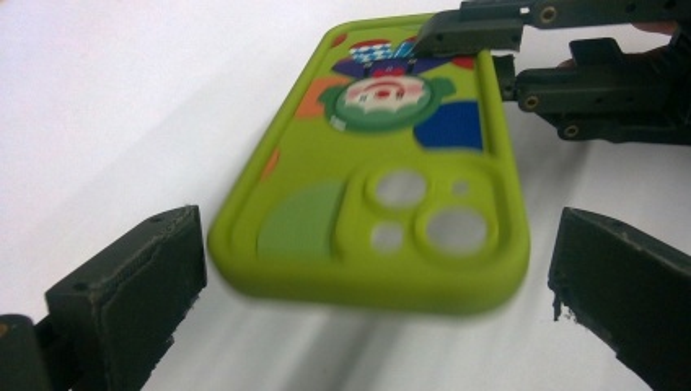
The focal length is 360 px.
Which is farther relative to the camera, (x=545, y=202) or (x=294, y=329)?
(x=545, y=202)

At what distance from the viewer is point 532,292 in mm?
187

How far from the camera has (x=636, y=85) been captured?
0.488 feet

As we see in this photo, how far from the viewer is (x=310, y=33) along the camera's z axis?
0.262 metres

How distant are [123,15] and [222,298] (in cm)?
22.6

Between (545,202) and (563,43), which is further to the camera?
(563,43)

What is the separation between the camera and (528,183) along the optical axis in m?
0.217

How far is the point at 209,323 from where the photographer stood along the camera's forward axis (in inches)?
6.63

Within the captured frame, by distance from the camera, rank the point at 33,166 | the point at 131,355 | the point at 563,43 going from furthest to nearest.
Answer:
the point at 563,43 > the point at 33,166 > the point at 131,355

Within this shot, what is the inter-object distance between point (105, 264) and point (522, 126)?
0.246 m

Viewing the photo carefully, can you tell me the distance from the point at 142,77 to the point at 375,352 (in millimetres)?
223

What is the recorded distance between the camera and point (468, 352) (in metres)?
0.171

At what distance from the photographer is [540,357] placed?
0.173 m

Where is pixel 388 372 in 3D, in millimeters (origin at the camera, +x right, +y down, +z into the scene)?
(20, 83, 165)

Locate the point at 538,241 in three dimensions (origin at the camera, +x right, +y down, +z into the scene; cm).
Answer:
(11.0, 2.6, 20.0)

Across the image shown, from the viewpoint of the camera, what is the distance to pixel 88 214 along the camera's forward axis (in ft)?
0.618

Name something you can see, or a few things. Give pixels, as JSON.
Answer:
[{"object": "green phone case", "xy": [383, 171]}]

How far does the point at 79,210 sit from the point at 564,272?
22.3 centimetres
